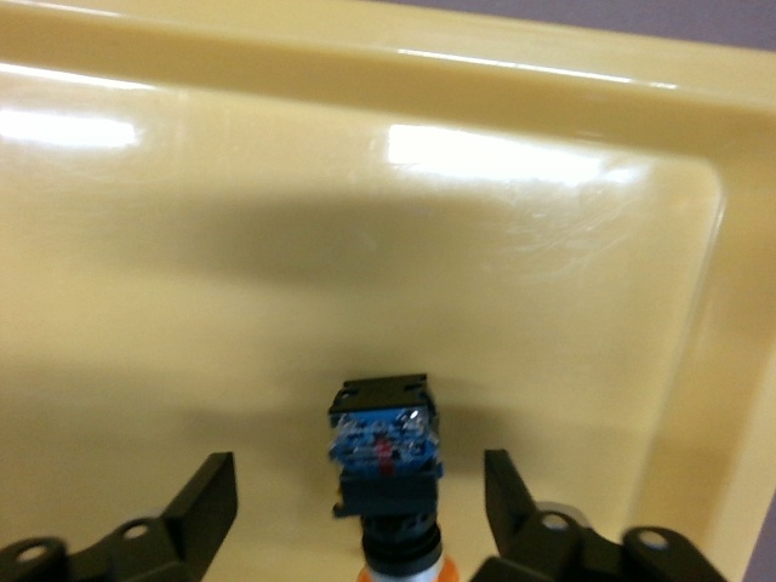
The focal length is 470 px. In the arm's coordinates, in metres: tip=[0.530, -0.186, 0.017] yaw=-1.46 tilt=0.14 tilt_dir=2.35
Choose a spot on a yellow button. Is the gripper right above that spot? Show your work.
Yellow button: pixel (386, 461)
Where the gripper would land: (359, 463)
Offset right in the image ≈ 0.011 m
Offset up in the image ≈ 0.007 m
Image right, in the arm's axes = (cos(yaw), sin(yaw)) = (cos(-1.46), sin(-1.46)) = (0.111, -0.994)
Image up, in the arm's axes = (-sin(yaw), cos(yaw)) = (0.994, 0.111)
Move = offset right × image right + offset up × image up = 0.011 × (0.111, -0.994) + 0.007 × (0.994, 0.111) = (0.008, -0.010) m
Goal = tip + move = (0.530, -0.186) + (0.008, -0.010) = (0.538, -0.196) m
Distance to move = √(0.008² + (-0.010)²) = 0.013 m
Lined up (within 0.02 m)? 0.013 < 0.02, so yes
